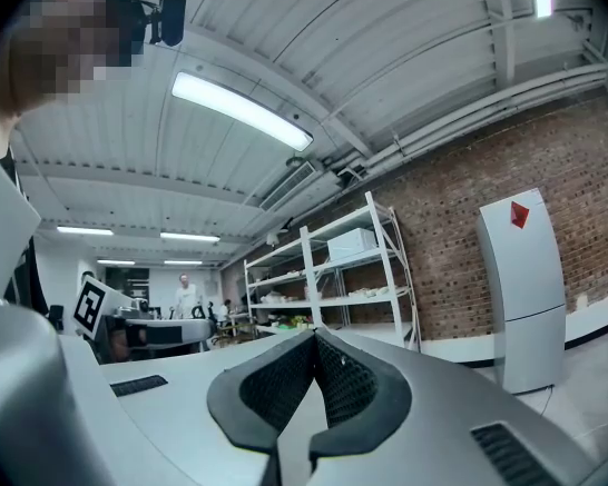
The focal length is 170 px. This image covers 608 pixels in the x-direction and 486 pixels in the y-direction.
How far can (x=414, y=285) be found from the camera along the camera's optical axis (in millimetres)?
1679

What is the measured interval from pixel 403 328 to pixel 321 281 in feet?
4.882

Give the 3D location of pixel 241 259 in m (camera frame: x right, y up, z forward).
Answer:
(-2.055, -0.538, 5.303)

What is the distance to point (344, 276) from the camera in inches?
95.03

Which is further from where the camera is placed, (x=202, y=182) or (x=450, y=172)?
(x=202, y=182)

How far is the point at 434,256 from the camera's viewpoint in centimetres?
154.6

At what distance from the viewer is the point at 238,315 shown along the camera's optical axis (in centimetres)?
411.3

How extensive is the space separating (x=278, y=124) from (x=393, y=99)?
1.279 meters

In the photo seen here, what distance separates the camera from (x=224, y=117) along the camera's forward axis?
1406 millimetres

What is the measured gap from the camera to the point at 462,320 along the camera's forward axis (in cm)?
122.5

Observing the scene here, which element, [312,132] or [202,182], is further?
[202,182]

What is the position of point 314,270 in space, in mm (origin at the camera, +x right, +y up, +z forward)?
(127, -335, 1990)

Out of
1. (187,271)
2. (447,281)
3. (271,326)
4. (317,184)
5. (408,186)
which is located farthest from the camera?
(187,271)

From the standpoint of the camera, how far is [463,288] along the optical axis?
4.187 feet

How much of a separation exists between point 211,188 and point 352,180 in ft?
7.121

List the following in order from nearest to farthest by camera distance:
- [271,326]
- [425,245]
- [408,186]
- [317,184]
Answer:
[425,245]
[408,186]
[317,184]
[271,326]

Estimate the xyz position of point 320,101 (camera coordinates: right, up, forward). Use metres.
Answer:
(0.132, 1.289, 1.269)

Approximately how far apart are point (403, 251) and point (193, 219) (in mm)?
3897

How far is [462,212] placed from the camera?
1342mm

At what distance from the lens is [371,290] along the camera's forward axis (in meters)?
1.593

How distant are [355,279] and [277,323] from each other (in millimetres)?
1567

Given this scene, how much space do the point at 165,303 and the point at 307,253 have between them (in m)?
5.678

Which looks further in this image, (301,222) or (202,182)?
(301,222)
